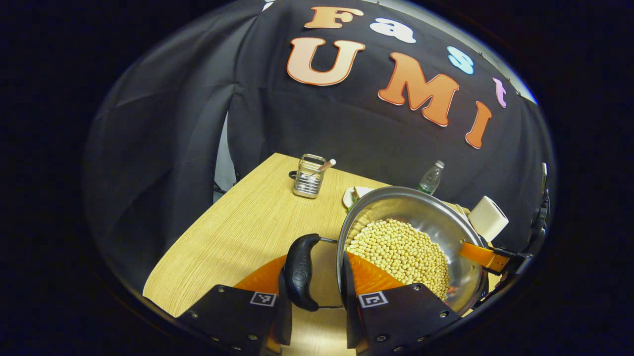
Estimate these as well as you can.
Query: Is the distance from the camera to the wooden table near column 238, row 232 greater than the distance to the steel pot near column 425, row 212? Yes or no?
Result: yes
Query: Is the distance from the camera to the black side handle near column 299, row 271 greater than the distance to the surface at column 337, row 149? Yes or no?
Result: no
Query: Is the distance from the camera to the surface at column 236, row 177 greater than the distance to the surface at column 207, row 264? Yes or no?
Result: yes
Query: Is the distance from the camera to the surface at column 206, row 164 greater than the distance to the surface at column 303, row 227? Yes or no?
Result: yes
Query: Is the distance from the camera to the surface at column 400, row 130 greater than the distance to the surface at column 450, row 194? Yes or no?
Result: no
Query: distance from the steel pot near column 425, row 212 to the wooden table near column 238, row 232? Round it.
Result: approx. 35cm
